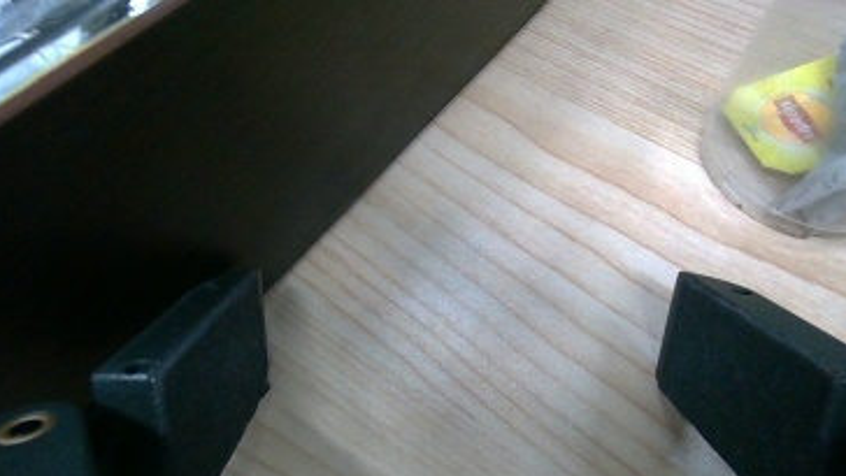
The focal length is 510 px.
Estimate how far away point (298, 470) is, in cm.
9.3
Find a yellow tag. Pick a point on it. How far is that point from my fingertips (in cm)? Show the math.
Where the fingertips would meet: at (452, 307), depth ≈ 11.2 cm
Yellow tag: at (777, 110), depth ≈ 10.2 cm
Ahead = object depth − fingertip depth = 10.2 − 11.2 = -1.0 cm
Right of the fingertips ≈ 6.6 cm
Down from the fingertips ≈ -4.1 cm
Straight-line distance = √(ahead² + right² + down²) = √((-1.0)² + 6.6² + (-4.1)²) = 7.8 cm
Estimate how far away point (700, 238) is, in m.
0.115
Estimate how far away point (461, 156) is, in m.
0.127
